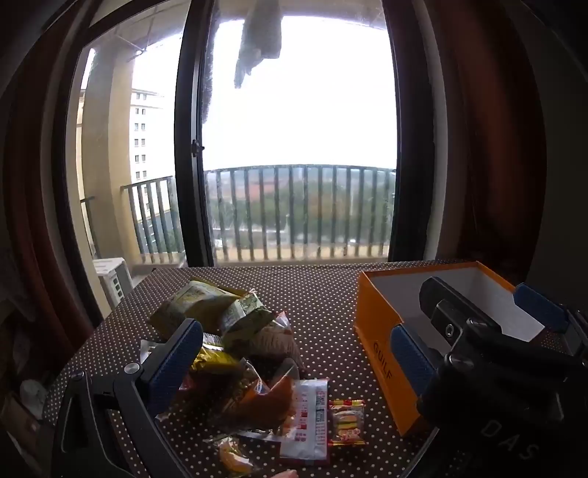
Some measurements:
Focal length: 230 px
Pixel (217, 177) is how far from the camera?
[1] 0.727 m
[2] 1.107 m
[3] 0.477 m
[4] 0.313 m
[1]
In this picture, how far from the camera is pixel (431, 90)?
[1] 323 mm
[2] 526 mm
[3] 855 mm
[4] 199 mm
[2]
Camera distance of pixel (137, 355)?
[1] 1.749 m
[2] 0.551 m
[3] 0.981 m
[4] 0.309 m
[4]
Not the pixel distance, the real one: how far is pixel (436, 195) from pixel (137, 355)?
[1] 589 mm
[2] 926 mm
[2]
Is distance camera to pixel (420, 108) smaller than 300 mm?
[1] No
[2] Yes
[1]
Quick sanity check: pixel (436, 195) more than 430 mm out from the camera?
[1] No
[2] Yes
[2]
